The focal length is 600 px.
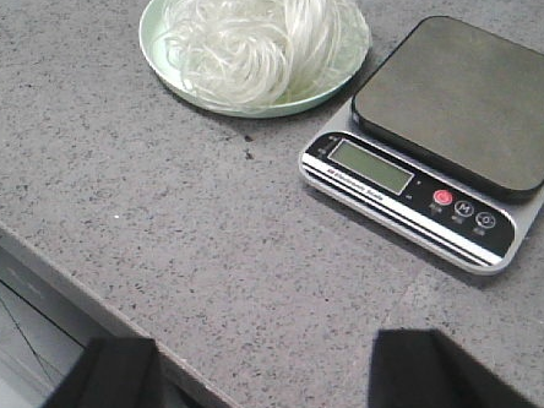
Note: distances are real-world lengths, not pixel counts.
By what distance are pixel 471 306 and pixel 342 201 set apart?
0.100 meters

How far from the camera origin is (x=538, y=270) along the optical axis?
0.387m

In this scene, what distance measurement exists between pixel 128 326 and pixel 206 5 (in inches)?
9.90

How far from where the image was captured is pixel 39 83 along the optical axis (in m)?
0.463

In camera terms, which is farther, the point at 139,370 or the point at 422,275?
the point at 422,275

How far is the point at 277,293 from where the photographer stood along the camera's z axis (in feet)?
1.196

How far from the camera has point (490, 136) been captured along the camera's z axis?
407mm

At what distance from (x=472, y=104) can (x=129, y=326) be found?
0.273 metres

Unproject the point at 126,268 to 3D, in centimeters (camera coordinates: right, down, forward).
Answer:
(-8.9, 4.0, 36.8)

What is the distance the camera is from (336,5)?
445 mm

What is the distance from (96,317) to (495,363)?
240mm

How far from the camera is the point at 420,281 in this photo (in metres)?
0.377

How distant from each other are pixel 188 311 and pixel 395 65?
0.233 metres

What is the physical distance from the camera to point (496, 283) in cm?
38.0

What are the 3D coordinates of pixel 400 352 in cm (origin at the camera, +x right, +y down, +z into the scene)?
(2.2, 2.6, 10.5)

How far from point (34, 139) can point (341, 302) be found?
24.4 centimetres

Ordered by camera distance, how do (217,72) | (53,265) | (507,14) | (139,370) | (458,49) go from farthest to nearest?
(507,14) > (458,49) > (217,72) > (53,265) > (139,370)

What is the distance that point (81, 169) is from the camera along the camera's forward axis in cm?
41.4

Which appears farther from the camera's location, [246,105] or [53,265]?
[246,105]

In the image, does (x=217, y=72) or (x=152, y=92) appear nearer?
(x=217, y=72)

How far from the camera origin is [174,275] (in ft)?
1.207

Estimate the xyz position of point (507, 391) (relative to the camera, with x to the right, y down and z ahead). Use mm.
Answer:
(34, 27, 88)

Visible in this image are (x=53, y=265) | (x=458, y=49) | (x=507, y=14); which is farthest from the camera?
(x=507, y=14)
